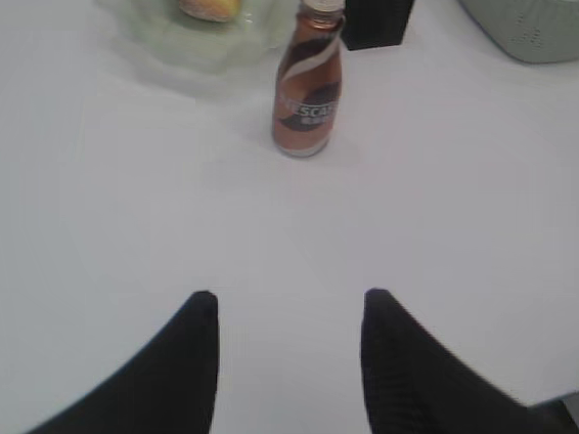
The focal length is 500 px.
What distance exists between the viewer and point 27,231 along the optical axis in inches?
15.52

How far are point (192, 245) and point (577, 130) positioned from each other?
0.429 m

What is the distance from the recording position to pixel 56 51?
1.711 feet

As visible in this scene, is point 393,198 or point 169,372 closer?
point 169,372

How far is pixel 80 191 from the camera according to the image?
422 mm

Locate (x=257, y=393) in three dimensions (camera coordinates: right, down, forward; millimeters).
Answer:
(-22, 119, 346)

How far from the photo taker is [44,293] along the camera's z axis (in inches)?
14.45

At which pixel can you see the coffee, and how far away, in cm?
(310, 68), 40.0 cm

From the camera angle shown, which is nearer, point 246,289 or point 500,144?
point 246,289

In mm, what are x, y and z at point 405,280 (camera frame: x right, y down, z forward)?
(94, 51, 412)

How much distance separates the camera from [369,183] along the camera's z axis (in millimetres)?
467

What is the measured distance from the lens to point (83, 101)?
484 millimetres

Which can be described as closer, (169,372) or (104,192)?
(169,372)

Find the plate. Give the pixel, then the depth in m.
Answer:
(159,37), 0.550 m

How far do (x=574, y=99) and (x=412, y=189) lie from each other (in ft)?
0.857

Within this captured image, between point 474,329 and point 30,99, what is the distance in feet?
1.455

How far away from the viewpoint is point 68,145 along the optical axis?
1.475 ft

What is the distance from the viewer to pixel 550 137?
53.6cm

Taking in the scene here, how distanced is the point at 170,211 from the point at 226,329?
4.52 inches
